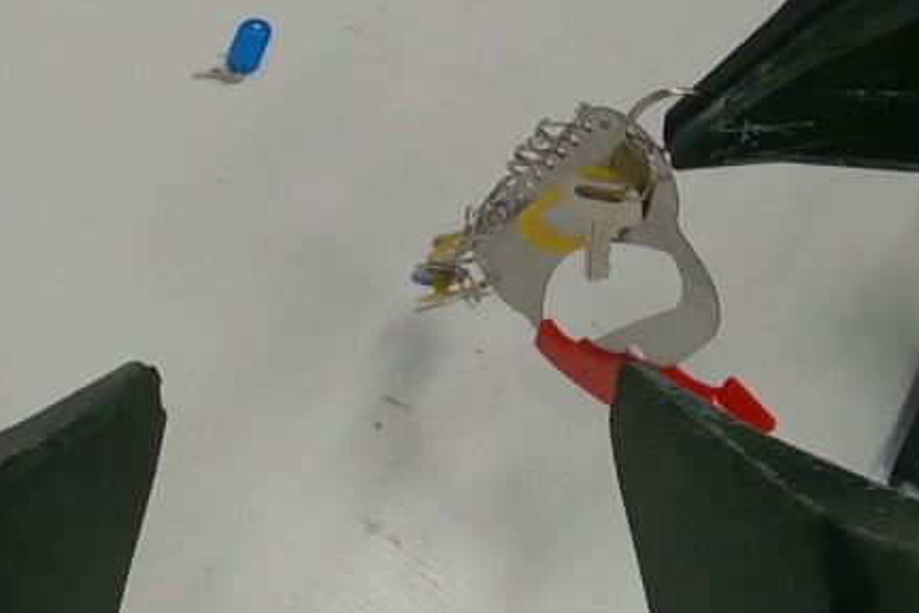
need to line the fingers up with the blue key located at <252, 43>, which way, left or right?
left

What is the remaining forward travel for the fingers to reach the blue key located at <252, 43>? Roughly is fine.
38 centimeters

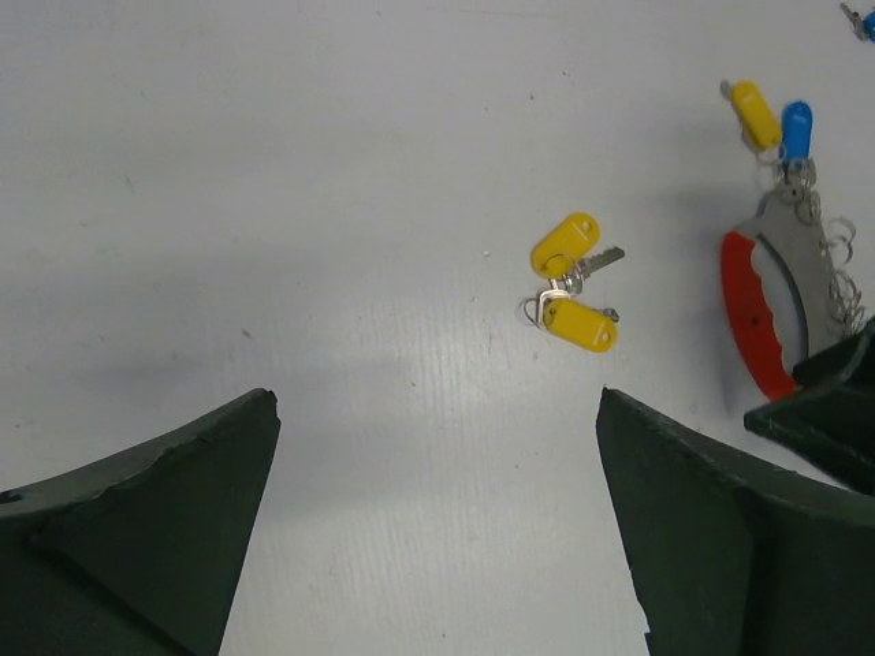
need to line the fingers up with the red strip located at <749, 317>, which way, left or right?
right

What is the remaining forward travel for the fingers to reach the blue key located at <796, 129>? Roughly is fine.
25 centimeters

